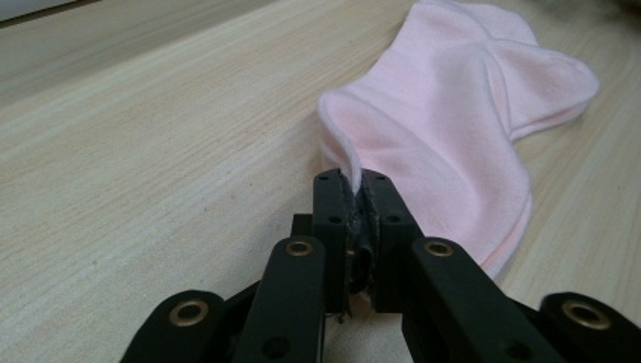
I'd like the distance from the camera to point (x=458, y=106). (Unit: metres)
0.126 m
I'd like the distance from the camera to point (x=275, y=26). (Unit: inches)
6.6 in
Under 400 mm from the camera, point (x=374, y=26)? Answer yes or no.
yes
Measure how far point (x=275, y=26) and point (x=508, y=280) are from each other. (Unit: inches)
6.0 in
